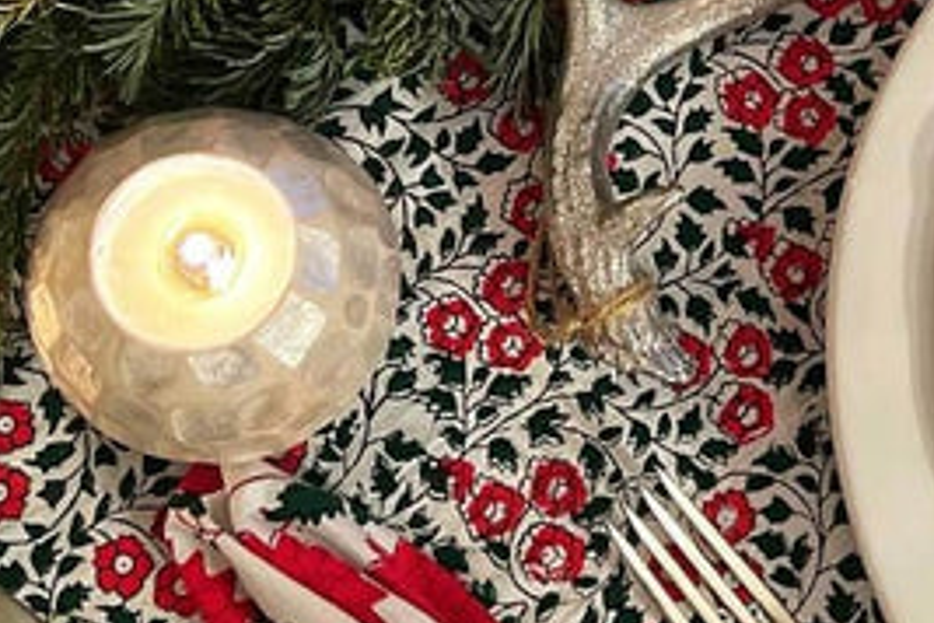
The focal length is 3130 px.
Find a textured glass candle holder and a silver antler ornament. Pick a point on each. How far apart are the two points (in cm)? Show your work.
Textured glass candle holder: at (204, 288), depth ≈ 59.6 cm
Silver antler ornament: at (606, 92), depth ≈ 63.7 cm
Difference across the image ≈ 8.7 cm
Depth difference = 63.7 - 59.6 = 4.1 cm
Distance = sqrt(difference across the image^2 + depth difference^2) = sqrt(8.7^2 + 4.1^2) = 9.6 cm
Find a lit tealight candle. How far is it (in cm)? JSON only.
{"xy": [194, 253], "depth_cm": 59.3}
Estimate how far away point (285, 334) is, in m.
0.60
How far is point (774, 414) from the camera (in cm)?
64.9
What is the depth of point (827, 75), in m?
0.66
